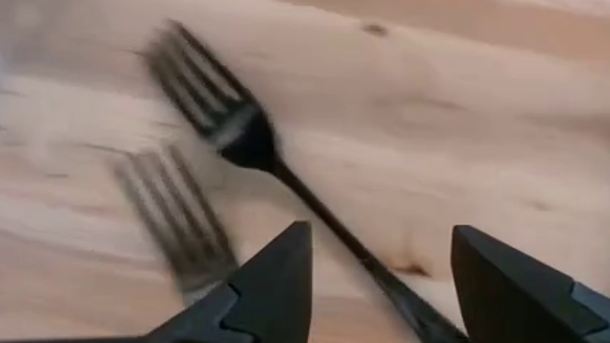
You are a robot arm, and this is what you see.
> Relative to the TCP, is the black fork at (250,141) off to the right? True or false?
False.
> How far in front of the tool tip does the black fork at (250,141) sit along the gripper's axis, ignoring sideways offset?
6.2 cm along the approach axis.
